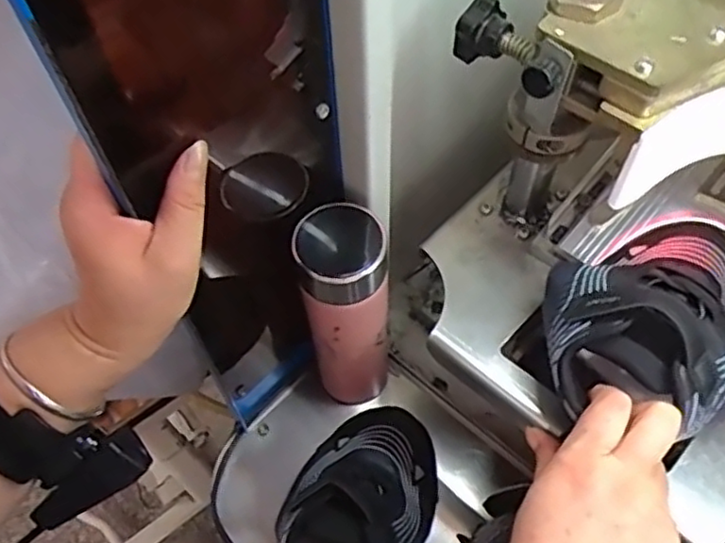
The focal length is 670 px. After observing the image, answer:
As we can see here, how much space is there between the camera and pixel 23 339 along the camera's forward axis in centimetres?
36.8

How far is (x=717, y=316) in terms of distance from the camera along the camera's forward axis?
0.387 meters

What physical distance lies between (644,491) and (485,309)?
15.9cm

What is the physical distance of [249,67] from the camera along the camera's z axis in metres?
0.600

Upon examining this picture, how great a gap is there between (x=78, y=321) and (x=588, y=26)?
311 millimetres

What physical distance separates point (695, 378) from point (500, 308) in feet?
0.442

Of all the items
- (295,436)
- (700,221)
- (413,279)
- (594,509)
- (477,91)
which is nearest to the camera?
(594,509)

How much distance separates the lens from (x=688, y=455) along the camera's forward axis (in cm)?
40.7

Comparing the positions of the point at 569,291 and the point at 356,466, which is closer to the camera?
the point at 569,291

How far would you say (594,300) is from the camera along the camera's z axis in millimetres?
389

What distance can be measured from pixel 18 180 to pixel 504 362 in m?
0.335

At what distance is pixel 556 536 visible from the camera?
1.130 ft

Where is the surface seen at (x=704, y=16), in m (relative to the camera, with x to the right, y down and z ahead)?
(0.179, -0.133, 0.360)

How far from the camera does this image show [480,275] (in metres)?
0.488

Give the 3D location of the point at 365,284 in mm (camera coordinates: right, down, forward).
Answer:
(2, 9, 439)

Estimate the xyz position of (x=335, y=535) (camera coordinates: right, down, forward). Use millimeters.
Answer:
(-21, 202, 501)

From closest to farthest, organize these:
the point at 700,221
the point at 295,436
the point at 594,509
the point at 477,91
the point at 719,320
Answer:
the point at 594,509, the point at 719,320, the point at 700,221, the point at 477,91, the point at 295,436

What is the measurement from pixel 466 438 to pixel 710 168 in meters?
0.309

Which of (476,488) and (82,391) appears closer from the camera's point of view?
(82,391)

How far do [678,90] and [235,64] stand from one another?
0.378 m

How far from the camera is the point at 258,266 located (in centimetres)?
61.7

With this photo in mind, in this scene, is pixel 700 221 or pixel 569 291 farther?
pixel 700 221

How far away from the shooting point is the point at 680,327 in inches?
14.35
